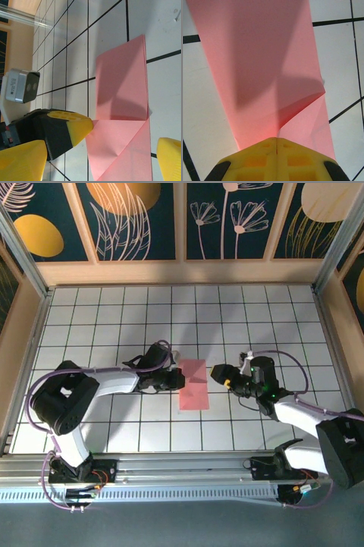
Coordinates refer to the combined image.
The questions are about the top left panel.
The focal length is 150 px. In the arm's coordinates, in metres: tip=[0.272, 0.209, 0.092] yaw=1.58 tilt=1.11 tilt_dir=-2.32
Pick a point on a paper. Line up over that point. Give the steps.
Paper: pixel (122, 86)
Where the gripper would land: (172, 137)
Error right in the image: about -0.060 m
Error up in the image: about 0.061 m
Image right, in the arm's axes = (cos(yaw), sin(yaw)) = (cos(1.58), sin(1.58)) = (-0.009, 1.000)
Image up, in the arm's axes = (-sin(yaw), cos(yaw)) = (-1.000, -0.009)
Move = error right * image right + error up * image up = -0.060 * (-0.009, 1.000) + 0.061 * (-1.000, -0.009) = (-0.060, -0.061) m
New position = tip + move = (0.272, 0.209) + (-0.060, -0.061) = (0.212, 0.148) m
Distance to move = sqrt((-0.060)^2 + (-0.061)^2) = 0.086 m
Lined up before the move (within 0.02 m)? 0.086 >= 0.02, so no
